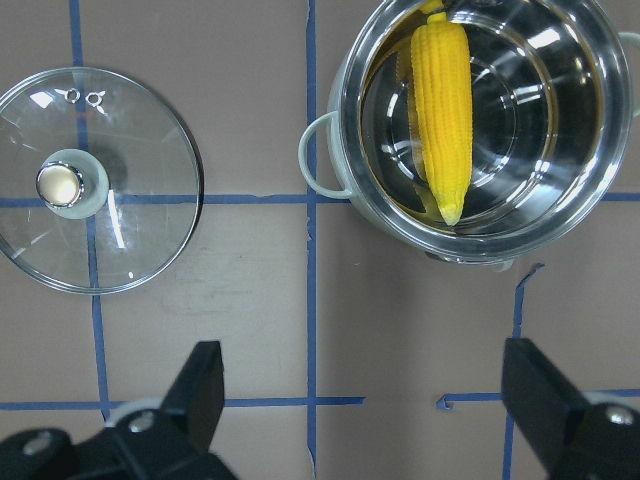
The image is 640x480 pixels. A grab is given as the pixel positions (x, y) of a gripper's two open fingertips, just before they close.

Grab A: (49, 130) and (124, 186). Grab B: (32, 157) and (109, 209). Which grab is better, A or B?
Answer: B

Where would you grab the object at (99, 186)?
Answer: [[34, 193], [119, 180]]

